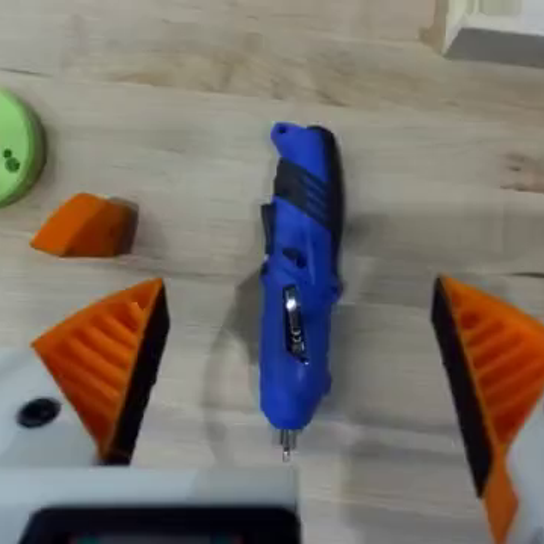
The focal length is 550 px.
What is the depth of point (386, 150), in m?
0.395
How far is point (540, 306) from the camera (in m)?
0.394
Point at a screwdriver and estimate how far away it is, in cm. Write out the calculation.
Position in the image: (301, 213)
Opposite edges: (299, 431), (303, 127)
Apparent span = √((303 - 299)² + (431 - 127)²) = 304 px
Real span ≈ 19.9 cm
Distance = focal length × real span / apparent span = 550 × 19.9 / 304 = 36.0 cm
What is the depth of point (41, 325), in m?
0.403
